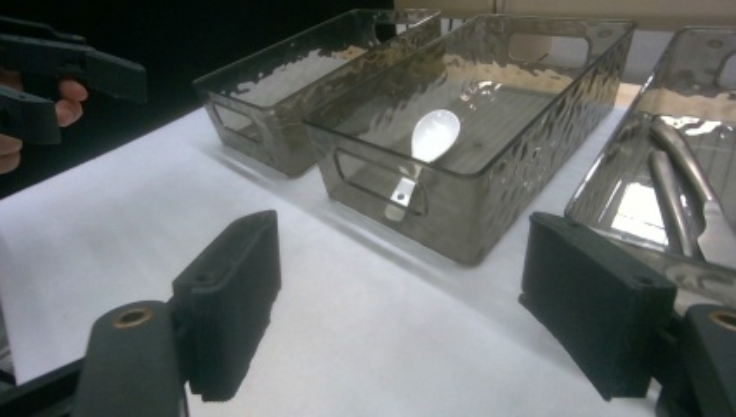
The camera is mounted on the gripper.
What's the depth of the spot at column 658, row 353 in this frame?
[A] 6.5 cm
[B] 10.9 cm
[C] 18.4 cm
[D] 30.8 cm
A
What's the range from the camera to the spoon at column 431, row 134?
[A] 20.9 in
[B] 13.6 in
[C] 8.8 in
B
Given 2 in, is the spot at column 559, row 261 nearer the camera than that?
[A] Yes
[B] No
B
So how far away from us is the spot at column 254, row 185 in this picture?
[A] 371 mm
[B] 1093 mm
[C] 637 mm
A
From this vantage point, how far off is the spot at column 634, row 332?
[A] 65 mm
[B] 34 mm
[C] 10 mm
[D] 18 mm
A
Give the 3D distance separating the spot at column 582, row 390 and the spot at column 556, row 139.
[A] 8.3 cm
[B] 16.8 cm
B
